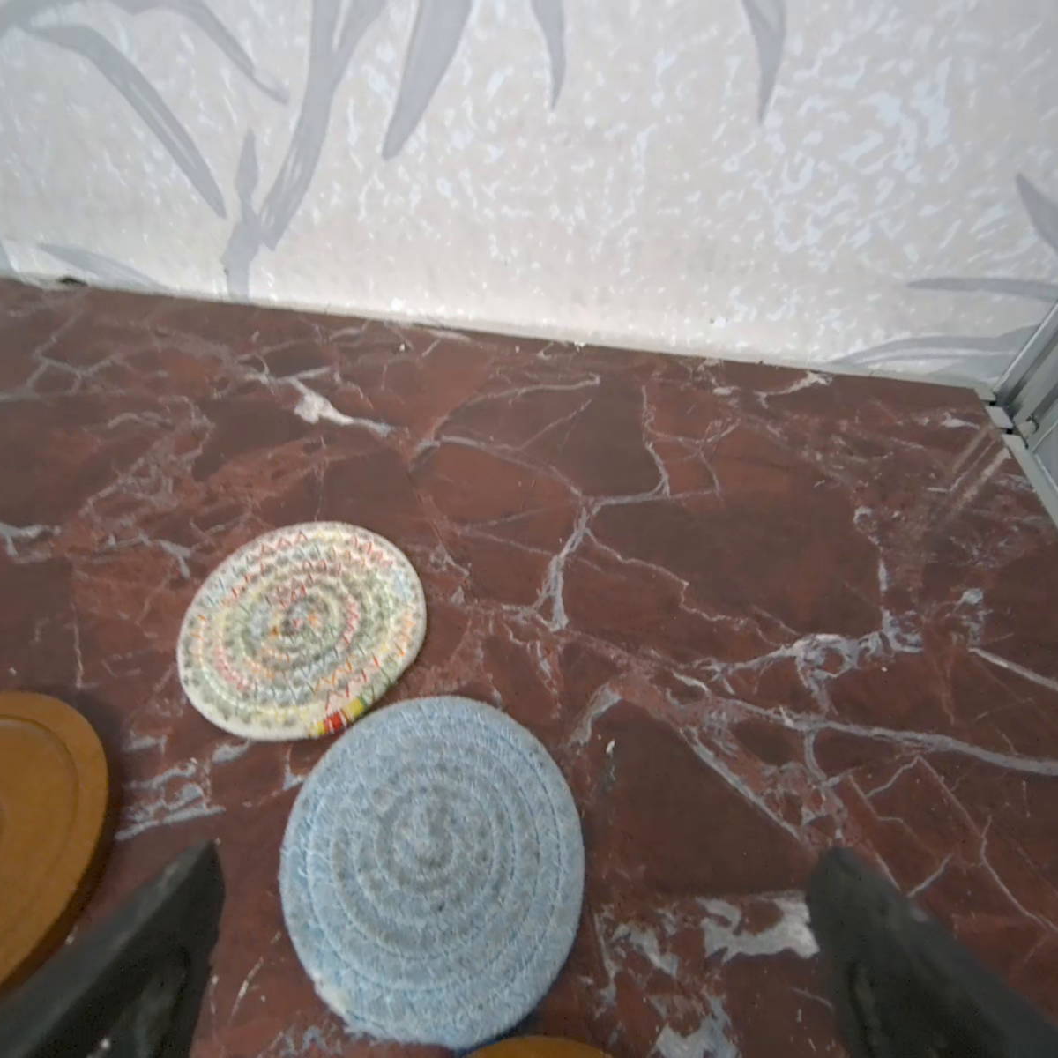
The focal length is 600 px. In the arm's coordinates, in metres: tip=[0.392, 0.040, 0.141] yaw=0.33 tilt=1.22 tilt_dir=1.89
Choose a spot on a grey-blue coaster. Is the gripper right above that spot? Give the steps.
Grey-blue coaster: at (433, 871)
Spot straight below the gripper: (503, 1000)
Error right in the image ~ -0.025 m
Error up in the image ~ 0.034 m
Image right, in the arm's axes = (cos(yaw), sin(yaw)) = (cos(0.33), sin(0.33)) = (0.946, 0.324)
Image up, in the arm's axes = (-sin(yaw), cos(yaw)) = (-0.324, 0.946)
Move = error right * image right + error up * image up = -0.025 * (0.946, 0.324) + 0.034 * (-0.324, 0.946) = (-0.035, 0.024) m
Goal = tip + move = (0.392, 0.040) + (-0.035, 0.024) = (0.357, 0.064) m
Length of the move = sqrt((-0.035)**2 + 0.024**2) = 0.042 m
Lined up (within 0.02 m)? 0.042 >= 0.02, so no
